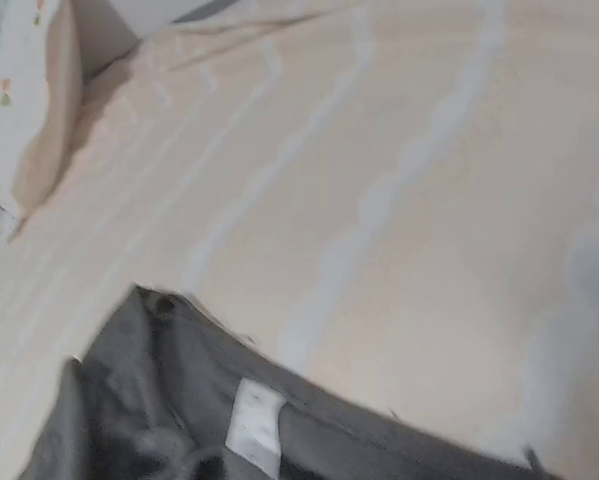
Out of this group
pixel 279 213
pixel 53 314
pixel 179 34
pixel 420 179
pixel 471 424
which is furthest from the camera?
pixel 179 34

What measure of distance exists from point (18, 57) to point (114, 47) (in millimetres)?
196

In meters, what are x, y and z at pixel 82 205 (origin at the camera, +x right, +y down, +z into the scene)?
(-0.216, -0.045, 0.359)

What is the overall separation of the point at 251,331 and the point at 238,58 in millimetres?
264

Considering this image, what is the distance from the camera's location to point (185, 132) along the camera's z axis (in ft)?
1.047

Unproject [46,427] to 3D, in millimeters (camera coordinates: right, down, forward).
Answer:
(-123, 90, 145)

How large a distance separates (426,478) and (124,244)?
0.762 ft

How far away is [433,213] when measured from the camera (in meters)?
0.143

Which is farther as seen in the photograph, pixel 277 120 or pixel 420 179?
pixel 277 120

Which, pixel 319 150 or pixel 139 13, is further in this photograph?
pixel 139 13

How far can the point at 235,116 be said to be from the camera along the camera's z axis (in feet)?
0.929

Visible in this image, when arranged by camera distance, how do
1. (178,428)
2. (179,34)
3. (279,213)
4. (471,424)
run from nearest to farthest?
(471,424) < (178,428) < (279,213) < (179,34)

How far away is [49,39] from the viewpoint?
44.1 centimetres

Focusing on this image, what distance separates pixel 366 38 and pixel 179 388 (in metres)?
0.231

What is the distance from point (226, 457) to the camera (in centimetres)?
9.9

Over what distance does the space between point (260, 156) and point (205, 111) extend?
124 mm

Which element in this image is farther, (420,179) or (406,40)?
(406,40)

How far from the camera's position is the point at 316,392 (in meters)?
0.118

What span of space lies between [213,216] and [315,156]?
6.3 centimetres

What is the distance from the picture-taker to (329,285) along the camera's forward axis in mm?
146

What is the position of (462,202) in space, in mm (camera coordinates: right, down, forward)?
(57, -14, 140)

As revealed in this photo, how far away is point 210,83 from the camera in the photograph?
34.7 cm

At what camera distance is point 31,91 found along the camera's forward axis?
448 millimetres
